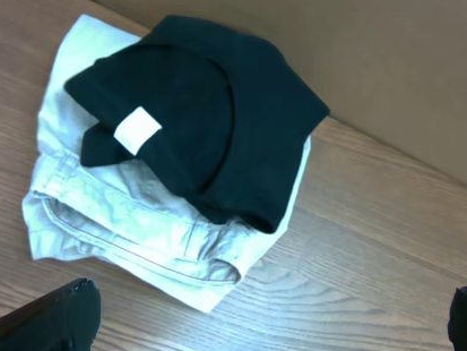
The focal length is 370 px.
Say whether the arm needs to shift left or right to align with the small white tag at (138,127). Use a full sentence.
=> Measured against the claw, the small white tag at (138,127) lies left.
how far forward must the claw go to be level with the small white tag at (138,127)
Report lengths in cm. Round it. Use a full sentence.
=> Ignoring sideways offset, the small white tag at (138,127) is ahead of the fingertips along the tool axis by 23 cm.
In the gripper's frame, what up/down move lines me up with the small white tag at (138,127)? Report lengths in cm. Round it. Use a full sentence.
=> In the tool frame, the vertical correction needed to align with the small white tag at (138,127) is 3 cm down.
